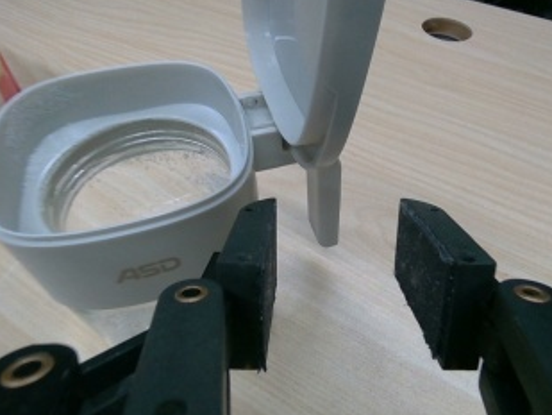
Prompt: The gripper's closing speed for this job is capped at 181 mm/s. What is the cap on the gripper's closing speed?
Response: The closing speed is capped at 181 mm/s.

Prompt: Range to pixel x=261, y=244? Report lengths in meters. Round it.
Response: Approx. 0.08 m

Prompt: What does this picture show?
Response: It shows a black two-fingered gripper in front of a light grey container with its lid open, standing on a wood-grain table.

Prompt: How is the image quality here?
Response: The picture is evenly lit but somewhat soft and grainy.

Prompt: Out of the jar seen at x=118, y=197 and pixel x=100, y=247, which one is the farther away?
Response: The jar seen at x=118, y=197

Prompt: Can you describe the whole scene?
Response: An open light grey container marked ASD stands on a pale wood-grain table, with its lid raised on a hinge. Two black gripper fingers reach in from the bottom of the view with nothing between them. A round hole in the tabletop is visible near the top right, and a bit of something red shows at the left edge.

